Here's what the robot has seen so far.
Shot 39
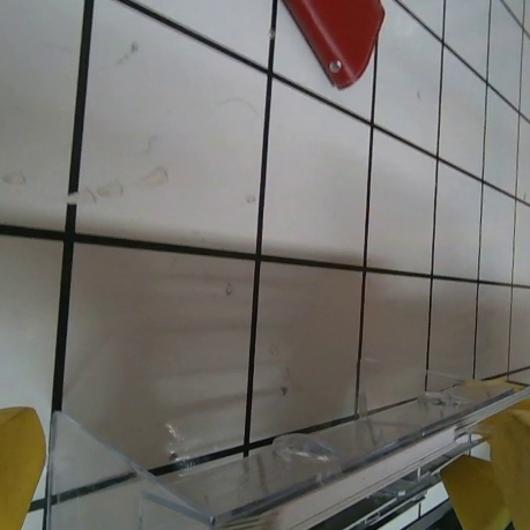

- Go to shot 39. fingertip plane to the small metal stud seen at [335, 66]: 22cm
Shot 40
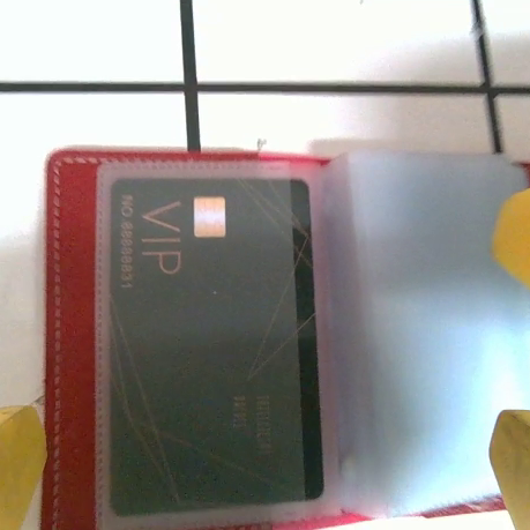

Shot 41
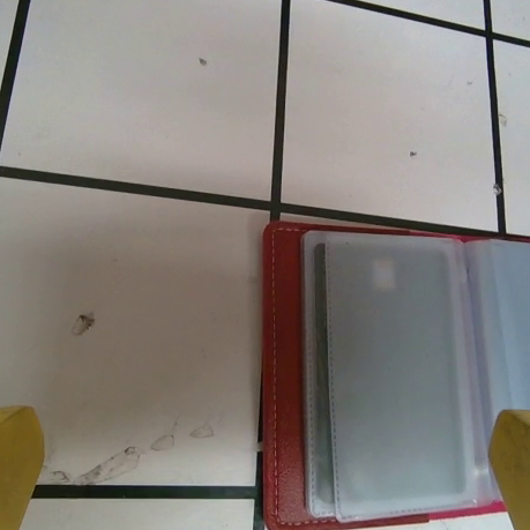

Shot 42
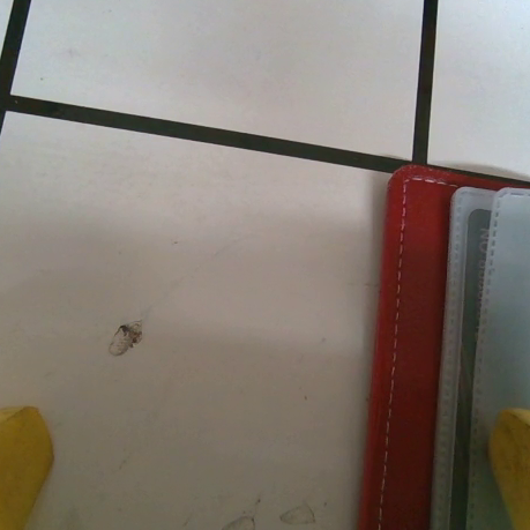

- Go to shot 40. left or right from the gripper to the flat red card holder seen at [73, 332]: Left
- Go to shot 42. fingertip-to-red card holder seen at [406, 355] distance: 3cm
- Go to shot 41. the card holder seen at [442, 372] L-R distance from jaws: Right by 7cm
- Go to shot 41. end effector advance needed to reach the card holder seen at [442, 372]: 6cm
